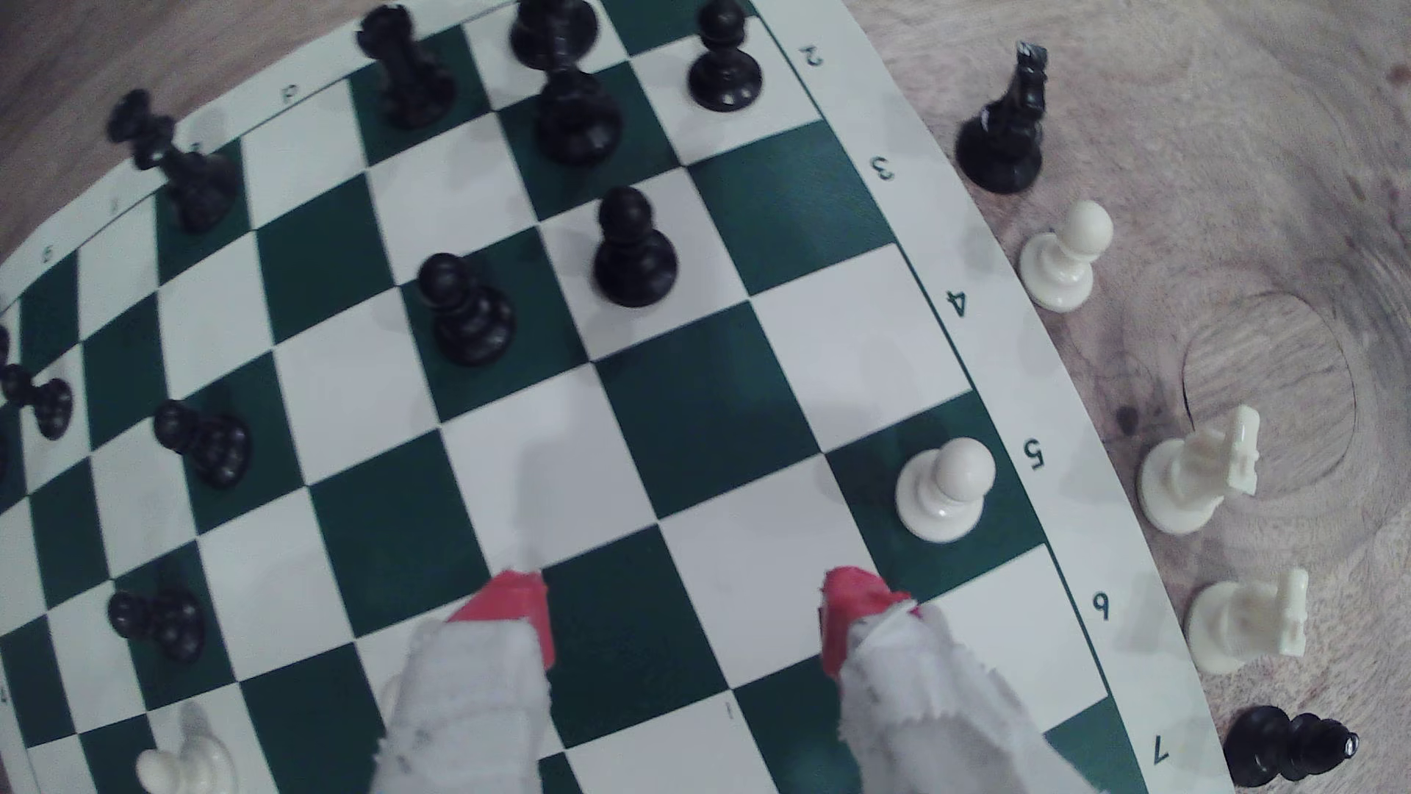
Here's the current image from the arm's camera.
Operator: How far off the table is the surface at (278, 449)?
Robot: around 0 millimetres
